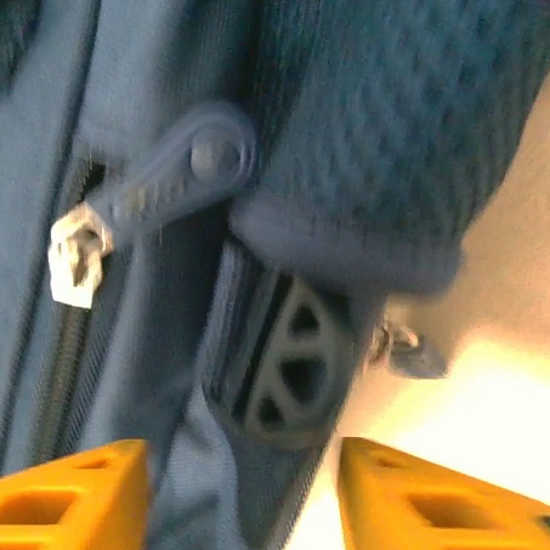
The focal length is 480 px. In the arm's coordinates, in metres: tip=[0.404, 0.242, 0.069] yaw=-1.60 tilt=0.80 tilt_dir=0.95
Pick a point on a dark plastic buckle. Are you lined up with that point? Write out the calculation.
Dark plastic buckle: at (287, 364)
Going straight down, the gripper lands at: (371, 399)
Offset right in the image ≈ 0.010 m, after correcting for the viewing angle (in raw pixels, the point is left of the landing spot)
Offset up in the image ≈ 0.020 m
Image right, in the arm's axes = (cos(yaw), sin(yaw)) = (cos(-1.60), sin(-1.60)) = (-0.029, -1.000)
Image up, in the arm's axes = (-sin(yaw), cos(yaw)) = (1.000, -0.029)
Move = offset right × image right + offset up × image up = 0.010 × (-0.029, -1.000) + 0.020 × (1.000, -0.029) = (0.020, -0.011) m
Goal = tip + move = (0.404, 0.242) + (0.020, -0.011) = (0.424, 0.231) m
Distance to move = √(0.020² + (-0.011)²) = 0.023 m
Lined up (within 0.02 m)? 0.023 ≥ 0.02, so no
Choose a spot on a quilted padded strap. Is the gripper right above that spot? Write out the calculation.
Quilted padded strap: at (402, 123)
Going straight down, the gripper lands at: (371, 399)
Offset right in the image ≈ 0.030 m
Offset up in the image ≈ 0.060 m
Image right, in the arm's axes = (cos(yaw), sin(yaw)) = (cos(-1.60), sin(-1.60)) = (-0.029, -1.000)
Image up, in the arm's axes = (-sin(yaw), cos(yaw)) = (1.000, -0.029)
Move = offset right × image right + offset up × image up = 0.030 × (-0.029, -1.000) + 0.060 × (1.000, -0.029) = (0.059, -0.032) m
Goal = tip + move = (0.404, 0.242) + (0.059, -0.032) = (0.463, 0.210) m
Distance to move = √(0.059² + (-0.032)²) = 0.067 m
Lined up (within 0.02 m)? 0.067 ≥ 0.02, so no
